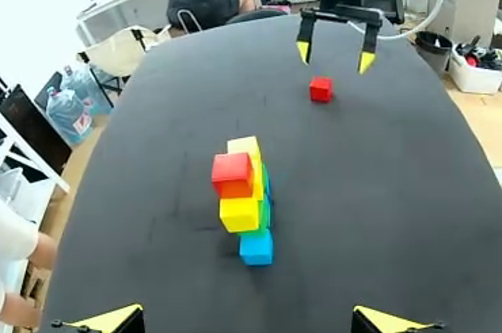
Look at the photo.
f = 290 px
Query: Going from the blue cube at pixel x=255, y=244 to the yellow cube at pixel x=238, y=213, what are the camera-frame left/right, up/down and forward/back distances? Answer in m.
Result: 0.017 left; 0.033 up; 0.043 back
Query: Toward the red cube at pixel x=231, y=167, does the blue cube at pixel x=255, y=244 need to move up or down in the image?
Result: up
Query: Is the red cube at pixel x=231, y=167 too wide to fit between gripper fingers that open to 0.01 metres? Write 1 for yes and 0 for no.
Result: 1
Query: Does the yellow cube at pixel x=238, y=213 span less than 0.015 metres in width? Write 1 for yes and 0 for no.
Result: 0
